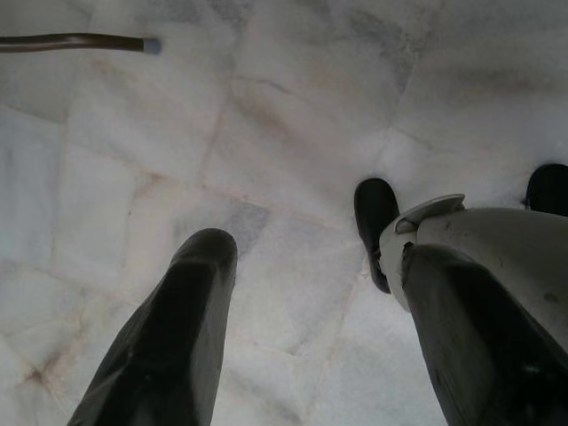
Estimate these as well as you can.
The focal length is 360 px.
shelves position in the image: shelves not visible
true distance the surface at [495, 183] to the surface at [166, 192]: 569 mm
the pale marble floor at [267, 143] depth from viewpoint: 630 mm
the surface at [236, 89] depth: 625 mm
